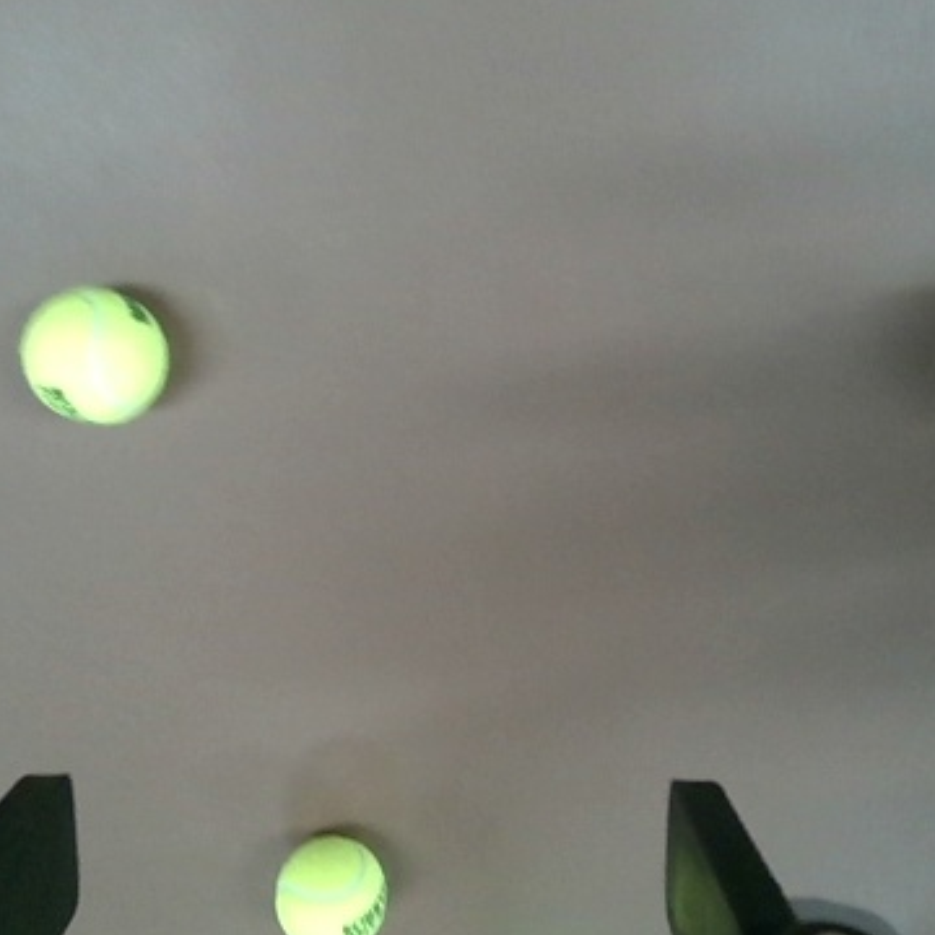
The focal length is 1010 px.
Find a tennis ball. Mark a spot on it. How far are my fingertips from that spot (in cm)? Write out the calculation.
Where the fingertips would meet: pixel (370, 838), depth ≈ 16.4 cm
Tennis ball: pixel (331, 892), depth ≈ 59.9 cm
Forward = object depth - fingertip depth = 59.9 - 16.4 = 43.5 cm
Right of the fingertips ≈ -5.1 cm
Down from the fingertips ≈ 19.7 cm
Distance = sqrt(forward^2 + right^2 + down^2) = sqrt(43.5^2 + (-5.1)^2 + 19.7^2) = 48.0 cm
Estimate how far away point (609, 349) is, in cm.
55.0
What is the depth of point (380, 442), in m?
0.563
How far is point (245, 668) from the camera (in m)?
0.606
